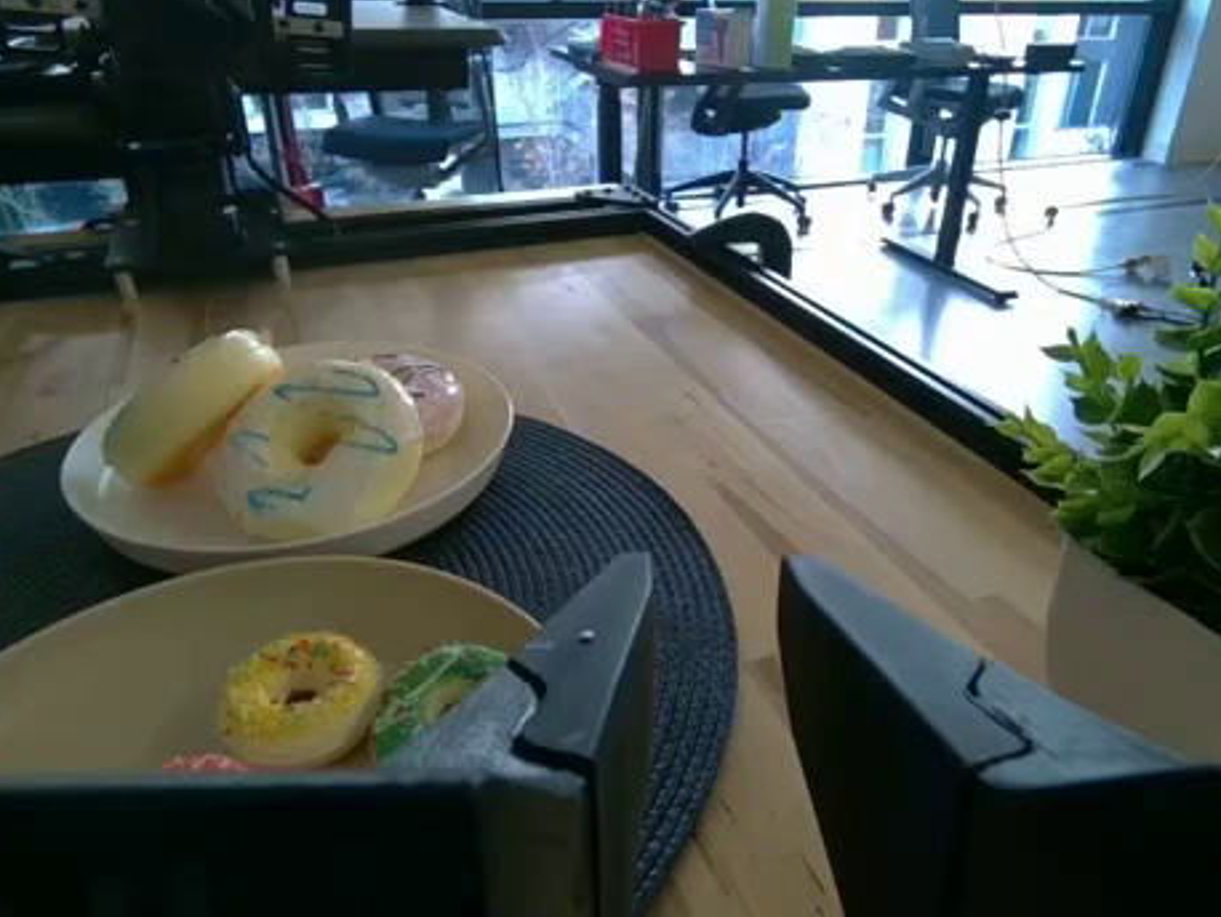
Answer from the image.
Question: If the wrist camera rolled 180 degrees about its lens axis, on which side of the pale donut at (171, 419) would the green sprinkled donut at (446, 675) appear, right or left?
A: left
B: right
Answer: A: left

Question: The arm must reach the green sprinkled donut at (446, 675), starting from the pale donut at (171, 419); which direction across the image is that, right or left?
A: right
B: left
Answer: A: right

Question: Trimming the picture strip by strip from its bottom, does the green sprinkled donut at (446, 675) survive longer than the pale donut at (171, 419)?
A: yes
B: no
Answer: B: no

